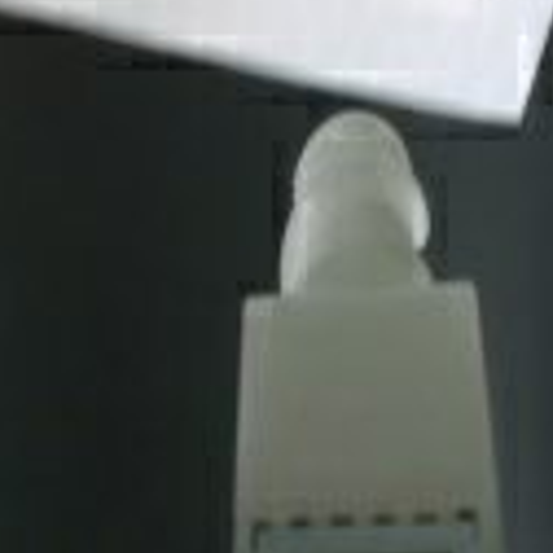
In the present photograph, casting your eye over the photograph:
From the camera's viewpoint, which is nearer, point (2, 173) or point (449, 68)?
point (449, 68)

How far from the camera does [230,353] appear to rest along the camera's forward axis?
278mm

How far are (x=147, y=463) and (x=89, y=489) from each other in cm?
2.8

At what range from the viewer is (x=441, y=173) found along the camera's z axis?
0.241 meters

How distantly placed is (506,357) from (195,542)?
5.96 inches

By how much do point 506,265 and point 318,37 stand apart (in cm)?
11.0

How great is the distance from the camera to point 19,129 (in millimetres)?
235

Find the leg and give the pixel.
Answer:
[366, 484]

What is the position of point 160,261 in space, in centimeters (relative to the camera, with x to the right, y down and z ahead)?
(-4.3, -0.3, 25.8)

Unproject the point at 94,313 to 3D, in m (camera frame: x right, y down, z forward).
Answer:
(-0.069, 0.008, 0.269)

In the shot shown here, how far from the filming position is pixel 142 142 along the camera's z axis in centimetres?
23.7

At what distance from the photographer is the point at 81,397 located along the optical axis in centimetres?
28.8

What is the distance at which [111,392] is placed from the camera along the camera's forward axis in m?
0.287

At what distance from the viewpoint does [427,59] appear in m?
0.190

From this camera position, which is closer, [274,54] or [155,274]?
[274,54]

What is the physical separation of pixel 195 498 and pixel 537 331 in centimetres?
15.4

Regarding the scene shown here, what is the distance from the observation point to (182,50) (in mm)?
223
